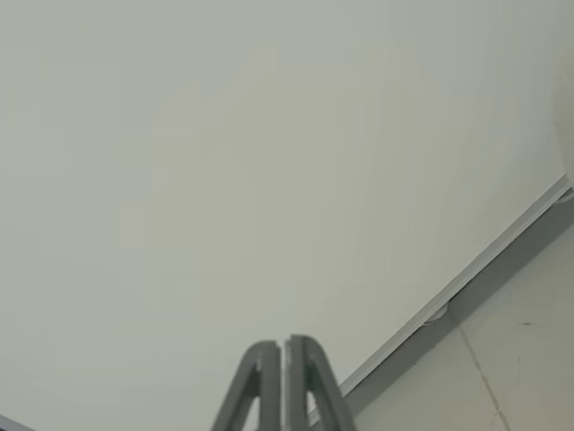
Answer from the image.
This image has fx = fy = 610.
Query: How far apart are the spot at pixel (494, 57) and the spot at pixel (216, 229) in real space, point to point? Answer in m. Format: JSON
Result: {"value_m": 0.367}
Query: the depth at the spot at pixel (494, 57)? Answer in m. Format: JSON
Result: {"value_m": 0.690}
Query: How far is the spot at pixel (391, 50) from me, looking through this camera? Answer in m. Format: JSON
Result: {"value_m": 0.676}
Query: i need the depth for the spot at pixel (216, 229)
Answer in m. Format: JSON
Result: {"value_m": 0.740}
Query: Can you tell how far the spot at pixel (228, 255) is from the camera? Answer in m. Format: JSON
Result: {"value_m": 0.757}
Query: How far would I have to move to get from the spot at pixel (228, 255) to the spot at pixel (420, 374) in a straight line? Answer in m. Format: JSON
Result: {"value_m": 0.344}
